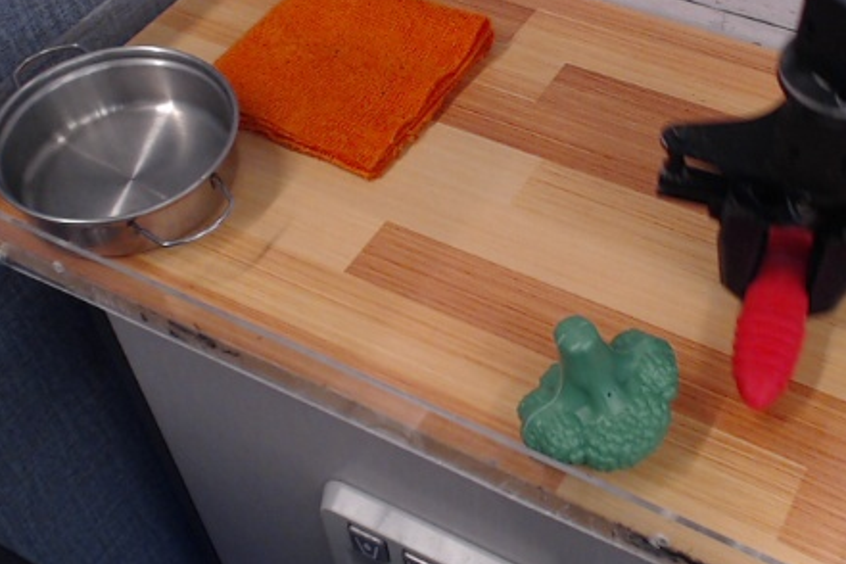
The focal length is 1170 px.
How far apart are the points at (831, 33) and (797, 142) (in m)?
0.044
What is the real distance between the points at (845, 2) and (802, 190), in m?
0.075
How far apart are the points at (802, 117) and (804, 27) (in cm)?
3.0
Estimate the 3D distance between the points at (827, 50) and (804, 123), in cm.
2.8
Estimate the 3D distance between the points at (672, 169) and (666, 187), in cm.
0.7
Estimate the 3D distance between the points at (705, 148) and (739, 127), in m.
0.016
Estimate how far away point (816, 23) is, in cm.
33.8
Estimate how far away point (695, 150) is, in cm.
38.9
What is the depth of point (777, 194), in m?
0.401
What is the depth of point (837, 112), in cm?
34.1
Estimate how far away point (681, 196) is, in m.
0.411
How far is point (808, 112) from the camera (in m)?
0.356
